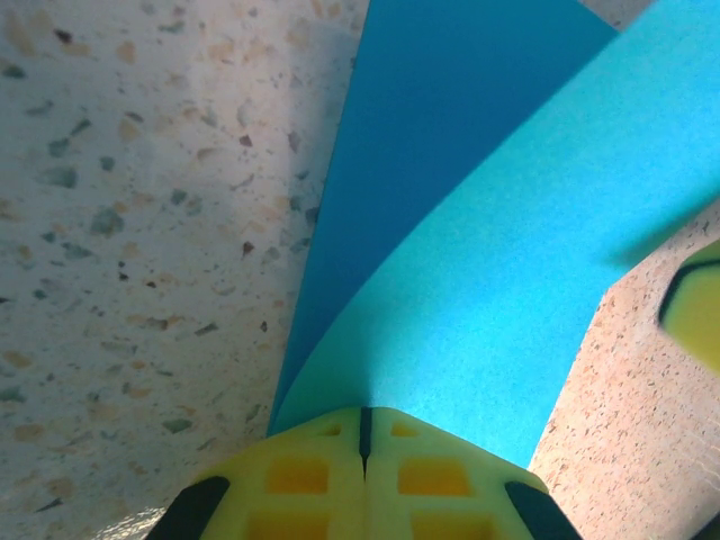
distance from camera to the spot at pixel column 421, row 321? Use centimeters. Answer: 9.0
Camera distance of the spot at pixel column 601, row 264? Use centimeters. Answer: 12.1
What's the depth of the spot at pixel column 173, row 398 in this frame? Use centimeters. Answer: 6.9
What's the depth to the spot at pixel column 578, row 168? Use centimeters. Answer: 9.9
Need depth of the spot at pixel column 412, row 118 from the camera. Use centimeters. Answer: 7.1
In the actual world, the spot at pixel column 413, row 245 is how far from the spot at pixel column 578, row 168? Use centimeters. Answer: 4.7
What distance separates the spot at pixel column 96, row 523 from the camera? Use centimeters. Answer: 7.0
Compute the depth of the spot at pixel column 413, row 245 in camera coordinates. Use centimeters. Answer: 8.2
